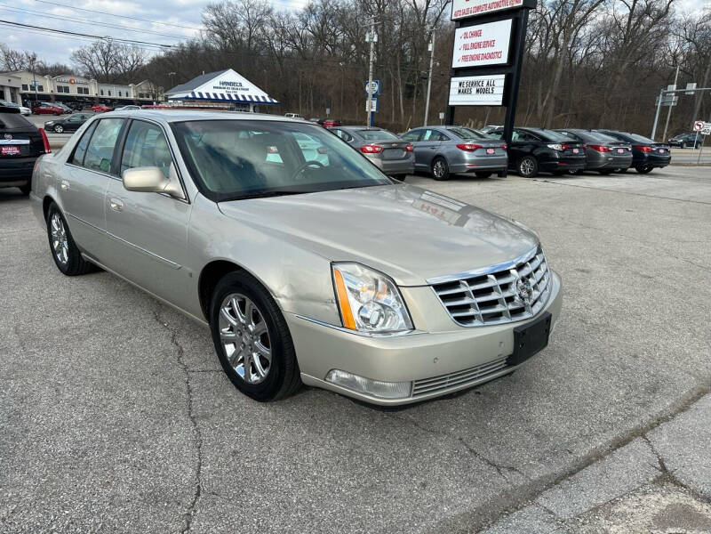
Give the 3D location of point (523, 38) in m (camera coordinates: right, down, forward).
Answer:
(5.36, -7.29, 16.27)

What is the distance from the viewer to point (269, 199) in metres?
3.13

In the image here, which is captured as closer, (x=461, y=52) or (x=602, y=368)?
(x=602, y=368)

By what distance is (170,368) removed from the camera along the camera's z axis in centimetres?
327

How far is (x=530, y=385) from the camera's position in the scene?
319 cm

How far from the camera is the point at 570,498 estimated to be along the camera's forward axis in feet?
7.36

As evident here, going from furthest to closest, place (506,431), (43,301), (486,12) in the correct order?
(486,12) → (43,301) → (506,431)

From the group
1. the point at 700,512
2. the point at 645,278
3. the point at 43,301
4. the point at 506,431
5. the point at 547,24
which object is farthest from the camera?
the point at 547,24

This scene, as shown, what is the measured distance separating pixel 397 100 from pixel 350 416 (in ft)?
194

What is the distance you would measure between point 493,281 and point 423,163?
513 inches

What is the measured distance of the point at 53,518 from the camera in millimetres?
2029

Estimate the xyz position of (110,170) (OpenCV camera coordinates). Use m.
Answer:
(-1.92, -0.75, 3.98)

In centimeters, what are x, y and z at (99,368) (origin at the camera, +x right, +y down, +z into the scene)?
(-162, 64, 322)

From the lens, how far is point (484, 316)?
2436 millimetres

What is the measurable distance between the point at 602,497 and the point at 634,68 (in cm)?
6171

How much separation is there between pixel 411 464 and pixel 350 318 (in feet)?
2.58

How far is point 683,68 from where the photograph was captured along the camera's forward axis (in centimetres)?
5941

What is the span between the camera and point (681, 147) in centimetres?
5003

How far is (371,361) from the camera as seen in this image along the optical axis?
2232 mm

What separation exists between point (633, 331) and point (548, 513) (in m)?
2.50

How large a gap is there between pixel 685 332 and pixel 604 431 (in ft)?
6.46

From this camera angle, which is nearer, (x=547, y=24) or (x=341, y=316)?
(x=341, y=316)

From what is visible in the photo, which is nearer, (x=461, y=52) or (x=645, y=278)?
(x=645, y=278)
